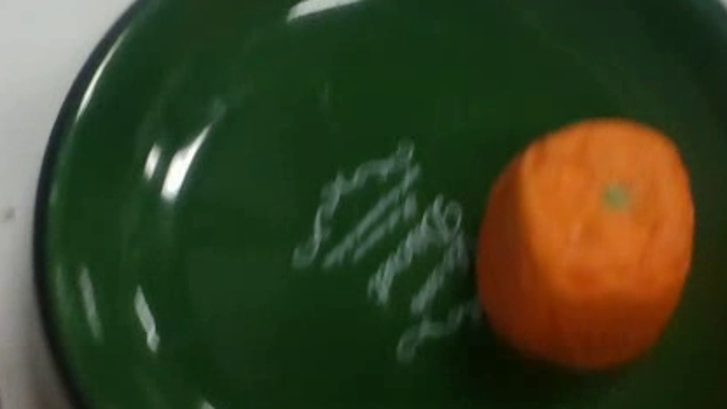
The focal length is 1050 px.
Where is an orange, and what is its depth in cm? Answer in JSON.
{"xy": [588, 228], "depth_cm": 26.9}
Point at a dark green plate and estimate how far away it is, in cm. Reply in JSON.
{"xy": [283, 138], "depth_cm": 33.3}
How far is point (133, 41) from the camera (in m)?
0.32
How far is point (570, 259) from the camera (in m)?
0.27
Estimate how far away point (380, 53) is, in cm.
34.3
